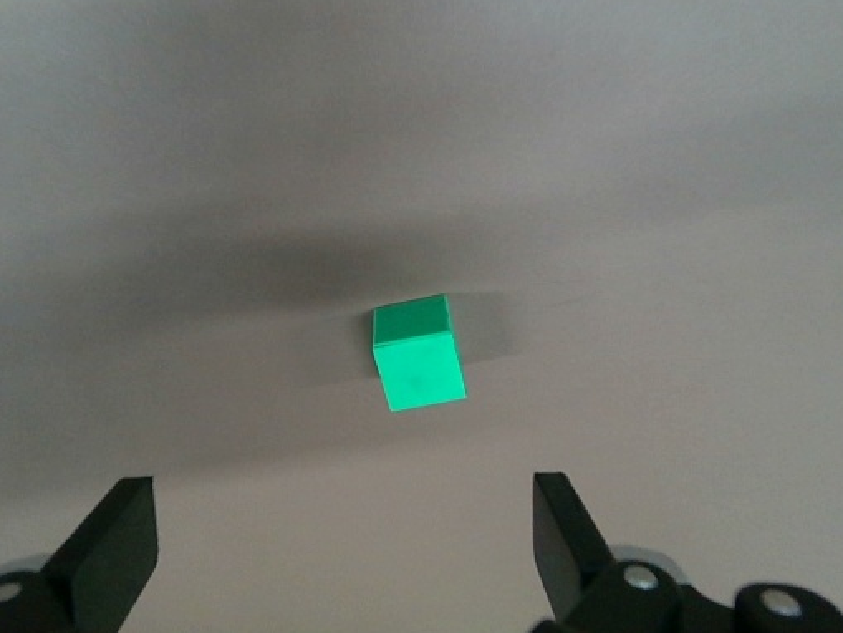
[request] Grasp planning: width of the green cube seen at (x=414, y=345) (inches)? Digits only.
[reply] 1.4
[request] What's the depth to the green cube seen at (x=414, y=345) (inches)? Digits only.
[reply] 10.9
